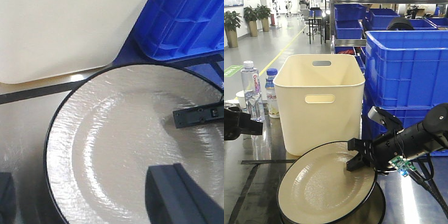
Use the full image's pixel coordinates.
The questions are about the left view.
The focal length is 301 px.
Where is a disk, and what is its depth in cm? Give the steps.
Pixel: (136, 156)
Edges: (59, 209), (222, 122)
Apparent size = √((222 - 59)² + (209 - 122)²) = 185 px
Actual size ≈ 21.1 cm
Distance = focal length × actual size / apparent size = 301 × 21.1 / 185 = 34.3 cm
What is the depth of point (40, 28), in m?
0.346
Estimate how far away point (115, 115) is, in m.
0.362
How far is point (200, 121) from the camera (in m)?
0.337
